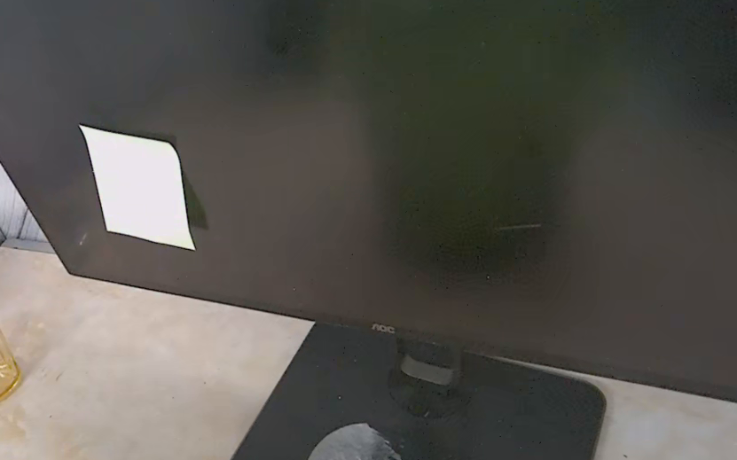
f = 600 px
Question: Please determine how far apart point (609, 411) and point (443, 212) are. [cm] Round it. Reply in plain English.
Answer: Just about 29 centimeters.

Question: Depth to point (609, 411), please. [cm] Round it. Reply in plain English.
Answer: 51 centimeters from the camera.

Question: Find the depth of point (576, 456). [cm] Round it. Reply in plain English.
Answer: 47 centimeters.

Question: Which is closer: point (174, 349), point (443, 212)? Reply in plain English.
Answer: Point (443, 212) is in front.

Question: Which is at less depth: point (1, 54) or point (677, 210)? Reply in plain English.
Answer: Point (677, 210) is closer to the camera.

